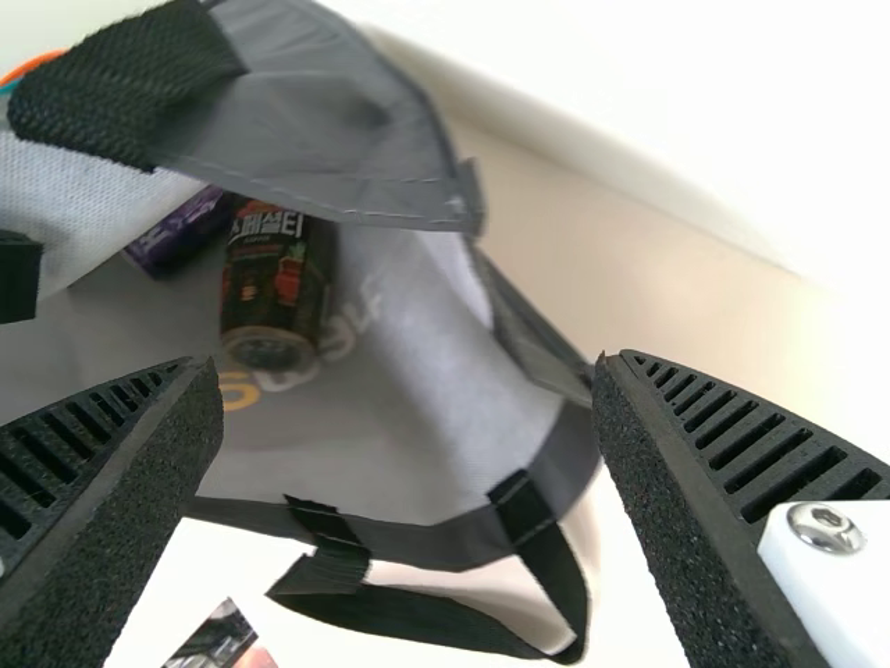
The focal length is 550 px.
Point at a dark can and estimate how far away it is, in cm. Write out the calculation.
Location: (280, 251)
Endpoints: (223, 278), (325, 298)
Size in pixels = √((325 − 223)² + (298 − 278)²) = 104 px
Physical size ≈ 6.8 cm
Distance = focal length × physical size ÷ size in pixels = 550 × 6.8 ÷ 104 = 36.0 cm
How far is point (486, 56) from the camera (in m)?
0.391
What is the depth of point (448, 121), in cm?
47.0
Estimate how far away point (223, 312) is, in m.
0.353
